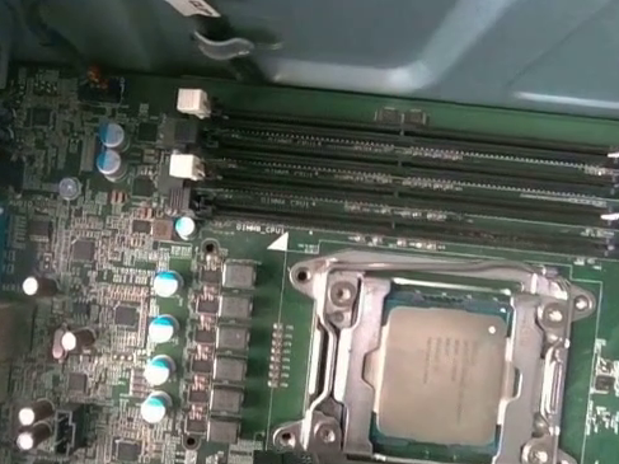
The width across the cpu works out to 4.6 centimetres.
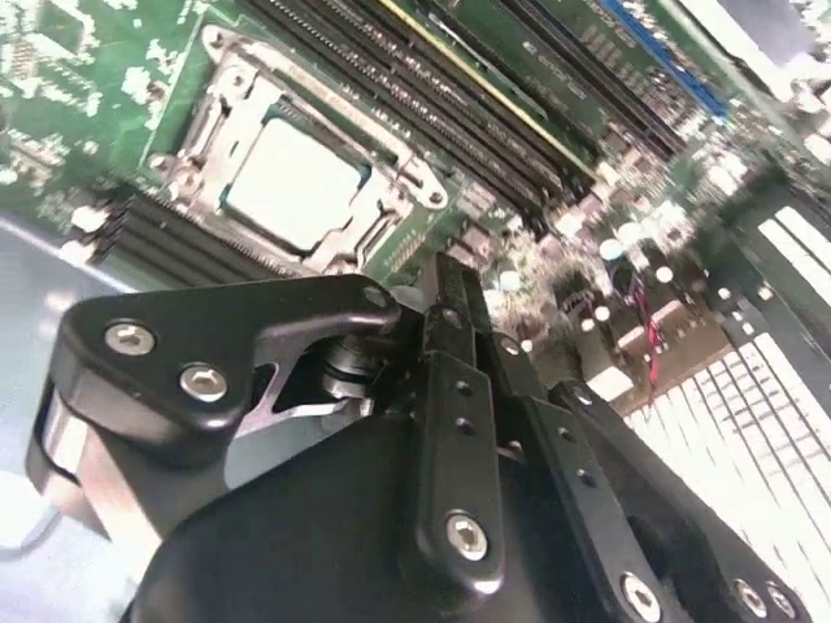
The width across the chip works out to 4.4 centimetres.
